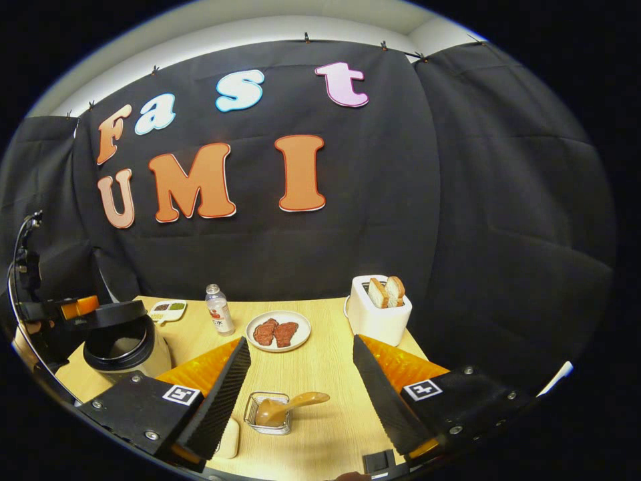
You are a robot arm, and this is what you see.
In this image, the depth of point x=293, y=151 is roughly 66 cm.
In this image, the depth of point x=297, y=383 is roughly 39 cm.
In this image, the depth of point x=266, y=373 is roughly 42 cm.
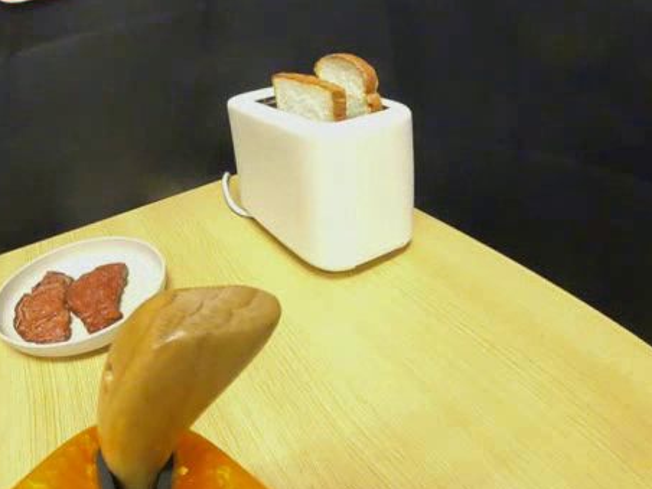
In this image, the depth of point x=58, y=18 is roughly 47 cm.
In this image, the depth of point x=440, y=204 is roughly 85 cm.
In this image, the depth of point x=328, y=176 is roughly 38 cm.
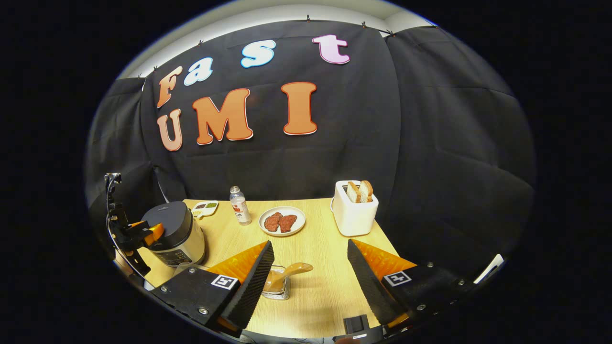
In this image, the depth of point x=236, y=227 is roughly 59 cm.
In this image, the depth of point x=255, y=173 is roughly 79 cm.
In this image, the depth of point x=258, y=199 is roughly 85 cm.
